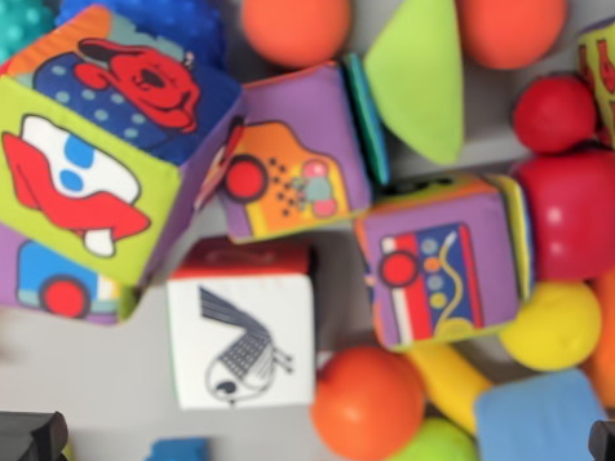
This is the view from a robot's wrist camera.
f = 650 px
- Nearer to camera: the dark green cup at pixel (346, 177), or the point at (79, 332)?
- I'd need a view that shows the dark green cup, and this one doesn't.
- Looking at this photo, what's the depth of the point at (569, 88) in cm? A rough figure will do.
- 37 cm
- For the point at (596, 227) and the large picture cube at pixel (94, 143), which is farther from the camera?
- the point at (596, 227)
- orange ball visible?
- yes
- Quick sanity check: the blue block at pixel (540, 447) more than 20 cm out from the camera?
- yes
